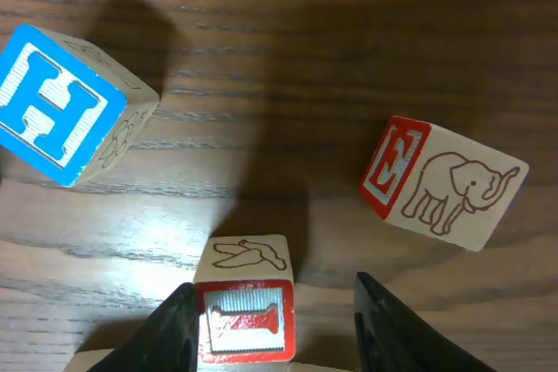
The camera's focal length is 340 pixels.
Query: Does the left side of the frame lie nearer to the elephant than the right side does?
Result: no
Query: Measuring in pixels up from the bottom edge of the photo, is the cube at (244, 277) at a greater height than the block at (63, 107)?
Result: no
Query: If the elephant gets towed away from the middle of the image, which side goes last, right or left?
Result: left
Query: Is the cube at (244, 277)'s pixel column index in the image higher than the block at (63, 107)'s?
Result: yes
